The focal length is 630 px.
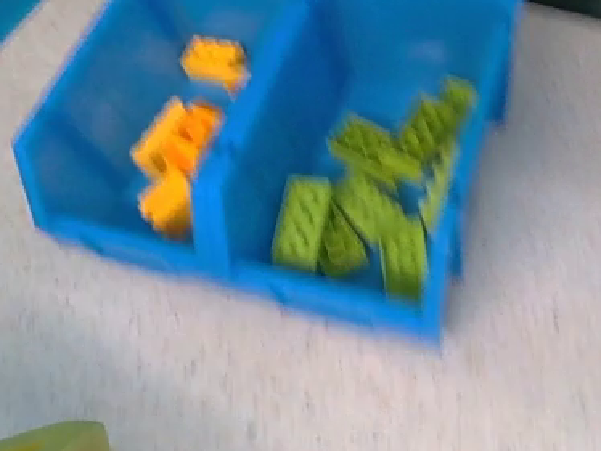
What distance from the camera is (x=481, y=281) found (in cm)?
43.5

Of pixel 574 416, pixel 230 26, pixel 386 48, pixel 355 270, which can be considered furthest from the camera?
pixel 230 26

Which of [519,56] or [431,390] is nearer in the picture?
[431,390]

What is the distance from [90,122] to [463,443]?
356 millimetres

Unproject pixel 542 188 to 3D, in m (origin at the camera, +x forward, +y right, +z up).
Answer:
(0.456, 0.181, 0.028)

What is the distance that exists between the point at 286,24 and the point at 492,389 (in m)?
0.28

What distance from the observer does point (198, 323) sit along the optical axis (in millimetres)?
473

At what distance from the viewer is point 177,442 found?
435 mm

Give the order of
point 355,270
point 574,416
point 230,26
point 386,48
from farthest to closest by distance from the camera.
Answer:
point 230,26
point 386,48
point 355,270
point 574,416

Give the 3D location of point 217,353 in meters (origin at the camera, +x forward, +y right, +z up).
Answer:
(0.458, -0.058, -0.092)

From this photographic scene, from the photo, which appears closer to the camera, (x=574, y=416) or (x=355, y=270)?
(x=574, y=416)

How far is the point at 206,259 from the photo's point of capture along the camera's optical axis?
419 mm

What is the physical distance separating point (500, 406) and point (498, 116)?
0.22 meters

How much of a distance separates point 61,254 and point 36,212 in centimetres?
6.9

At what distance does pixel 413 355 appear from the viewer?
1.385 ft

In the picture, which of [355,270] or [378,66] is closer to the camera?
[355,270]

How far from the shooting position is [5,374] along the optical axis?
1.614 feet

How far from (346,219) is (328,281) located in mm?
47

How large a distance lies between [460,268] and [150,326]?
23.3cm

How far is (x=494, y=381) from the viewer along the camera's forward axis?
0.40 m

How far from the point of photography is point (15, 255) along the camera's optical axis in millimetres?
543

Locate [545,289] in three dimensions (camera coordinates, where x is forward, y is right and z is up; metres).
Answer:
(0.420, 0.169, -0.044)

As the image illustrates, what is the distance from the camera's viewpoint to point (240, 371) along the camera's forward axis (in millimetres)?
447
